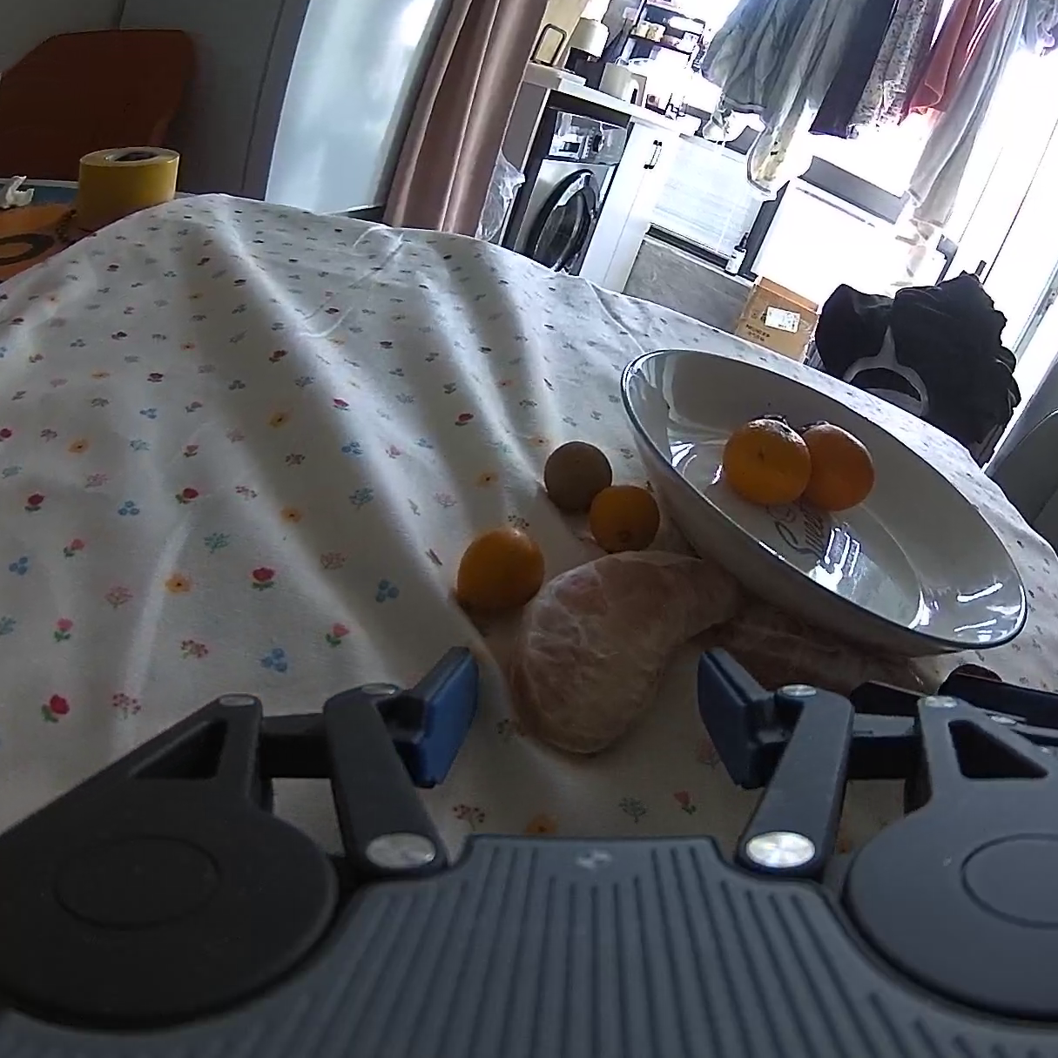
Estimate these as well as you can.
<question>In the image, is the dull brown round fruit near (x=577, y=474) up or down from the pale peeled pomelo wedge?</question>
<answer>up</answer>
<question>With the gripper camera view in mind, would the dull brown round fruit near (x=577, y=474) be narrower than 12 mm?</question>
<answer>nope</answer>
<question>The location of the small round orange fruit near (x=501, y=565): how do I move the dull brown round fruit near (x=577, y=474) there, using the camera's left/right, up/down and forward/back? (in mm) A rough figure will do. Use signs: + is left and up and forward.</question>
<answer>21, -29, -54</answer>
